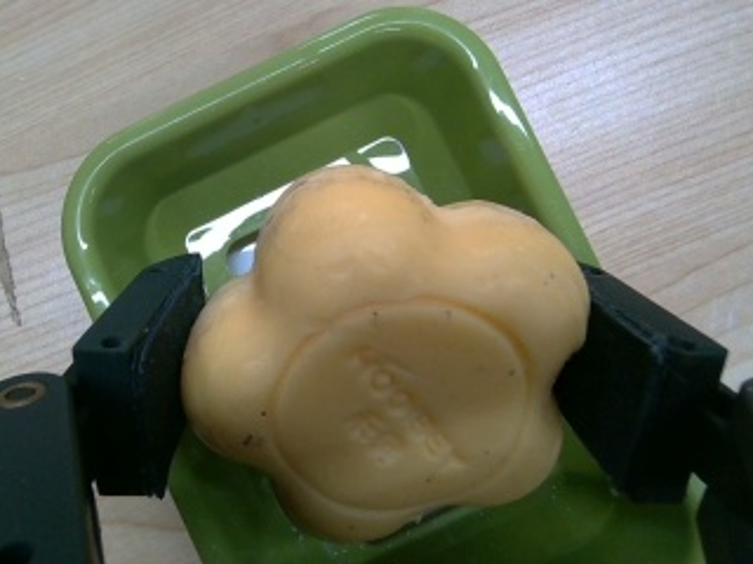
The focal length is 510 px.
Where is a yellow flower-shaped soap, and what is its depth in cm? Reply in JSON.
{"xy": [380, 351], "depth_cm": 6.5}
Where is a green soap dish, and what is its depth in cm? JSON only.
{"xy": [387, 97], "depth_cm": 11.7}
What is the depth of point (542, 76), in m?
0.134
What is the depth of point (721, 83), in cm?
13.1
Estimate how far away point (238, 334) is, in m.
0.069
